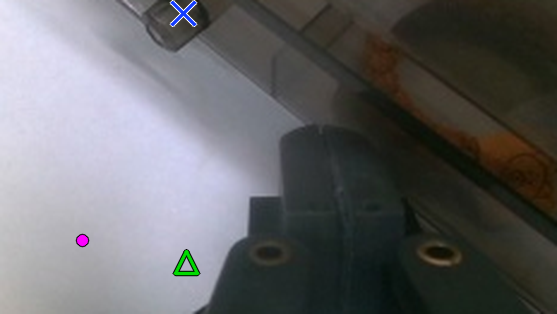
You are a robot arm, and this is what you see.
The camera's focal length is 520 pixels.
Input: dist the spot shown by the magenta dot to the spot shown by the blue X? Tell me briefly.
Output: approx 53 mm
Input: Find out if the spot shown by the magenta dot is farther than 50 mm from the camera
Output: Yes.
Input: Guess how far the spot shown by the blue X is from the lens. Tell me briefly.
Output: Around 94 mm.
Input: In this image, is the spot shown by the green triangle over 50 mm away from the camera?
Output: Yes.
